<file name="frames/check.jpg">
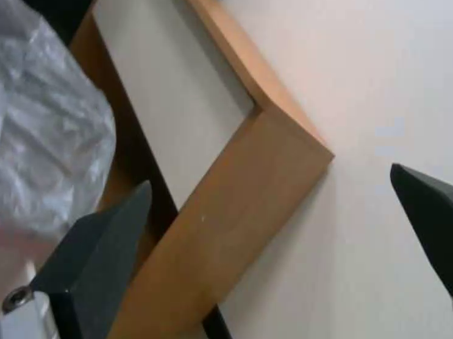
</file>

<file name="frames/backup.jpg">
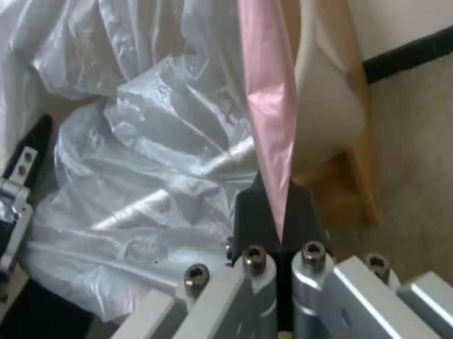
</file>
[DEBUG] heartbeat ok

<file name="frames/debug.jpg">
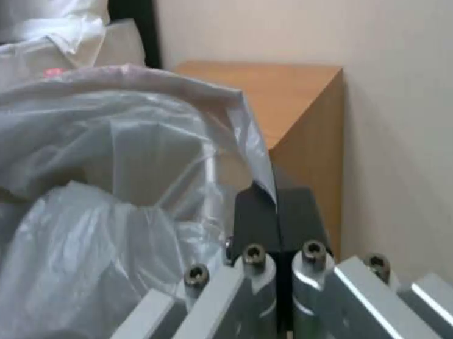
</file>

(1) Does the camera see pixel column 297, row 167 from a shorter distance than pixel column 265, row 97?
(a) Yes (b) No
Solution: (a)
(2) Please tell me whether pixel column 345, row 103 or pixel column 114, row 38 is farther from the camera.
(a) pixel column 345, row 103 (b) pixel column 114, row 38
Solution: (b)
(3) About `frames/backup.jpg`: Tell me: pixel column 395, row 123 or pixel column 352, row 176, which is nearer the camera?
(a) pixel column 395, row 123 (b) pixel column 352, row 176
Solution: (b)
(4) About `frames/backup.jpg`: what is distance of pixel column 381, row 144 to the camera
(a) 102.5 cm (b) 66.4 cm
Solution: (b)
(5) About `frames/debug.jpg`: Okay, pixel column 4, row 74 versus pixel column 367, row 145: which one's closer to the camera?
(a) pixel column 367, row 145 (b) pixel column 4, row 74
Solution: (b)
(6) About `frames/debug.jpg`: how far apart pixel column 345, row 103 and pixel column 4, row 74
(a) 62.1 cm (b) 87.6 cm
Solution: (a)
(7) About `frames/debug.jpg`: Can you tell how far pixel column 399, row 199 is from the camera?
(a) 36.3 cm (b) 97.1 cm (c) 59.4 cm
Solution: (c)
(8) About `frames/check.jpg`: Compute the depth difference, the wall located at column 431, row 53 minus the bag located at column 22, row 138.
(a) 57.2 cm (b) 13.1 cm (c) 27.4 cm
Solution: (c)
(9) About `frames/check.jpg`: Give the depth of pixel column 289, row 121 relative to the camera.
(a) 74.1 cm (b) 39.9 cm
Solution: (b)
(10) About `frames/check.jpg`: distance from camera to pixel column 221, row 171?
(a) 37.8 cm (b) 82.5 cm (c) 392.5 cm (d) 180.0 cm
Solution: (a)
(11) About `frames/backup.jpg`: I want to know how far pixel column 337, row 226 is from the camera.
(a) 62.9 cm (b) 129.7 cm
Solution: (a)
